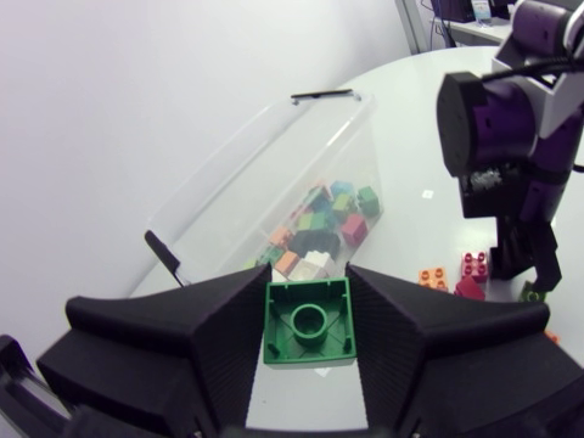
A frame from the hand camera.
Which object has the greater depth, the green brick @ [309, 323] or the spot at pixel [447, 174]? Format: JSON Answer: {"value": "spot at pixel [447, 174]"}
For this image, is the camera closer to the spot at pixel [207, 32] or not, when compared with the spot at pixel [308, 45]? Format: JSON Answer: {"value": true}
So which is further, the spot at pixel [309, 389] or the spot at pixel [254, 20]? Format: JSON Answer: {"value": "spot at pixel [254, 20]"}
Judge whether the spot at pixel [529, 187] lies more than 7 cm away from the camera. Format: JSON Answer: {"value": true}
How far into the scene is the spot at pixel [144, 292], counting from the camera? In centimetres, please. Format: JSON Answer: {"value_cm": 52.9}
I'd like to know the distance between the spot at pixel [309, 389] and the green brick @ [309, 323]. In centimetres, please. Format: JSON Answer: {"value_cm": 23.0}
